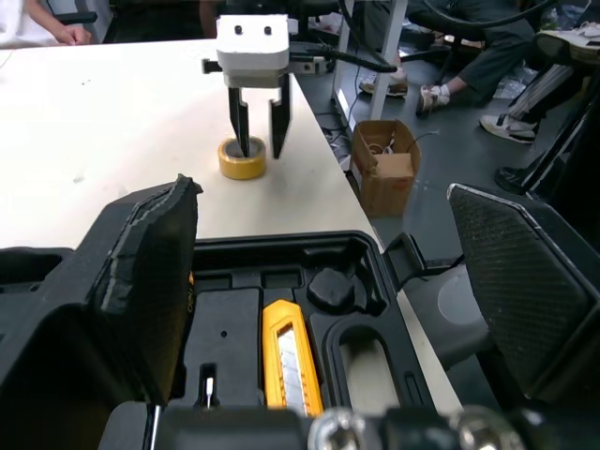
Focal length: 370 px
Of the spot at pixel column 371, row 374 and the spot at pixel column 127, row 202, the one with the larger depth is the spot at pixel column 371, row 374.
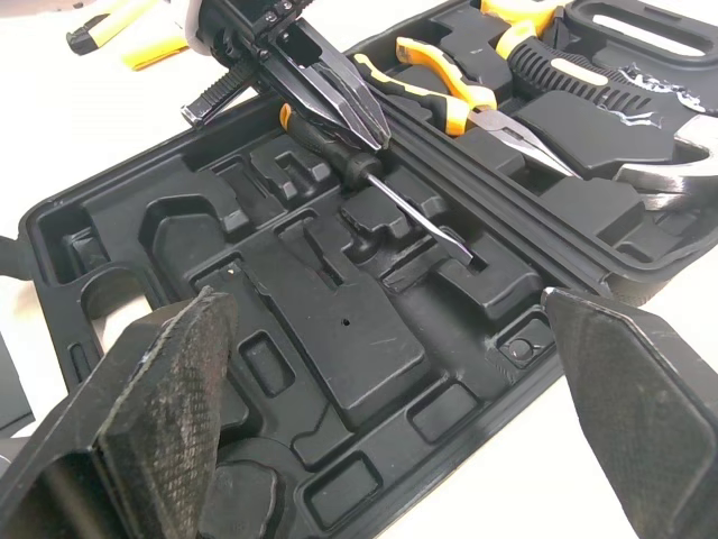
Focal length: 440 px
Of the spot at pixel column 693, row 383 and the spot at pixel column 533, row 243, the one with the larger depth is the spot at pixel column 533, row 243.
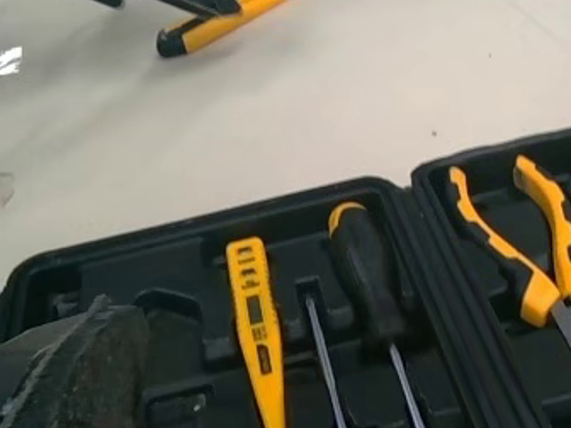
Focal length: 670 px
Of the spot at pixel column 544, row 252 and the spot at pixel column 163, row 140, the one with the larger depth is the spot at pixel column 163, row 140.
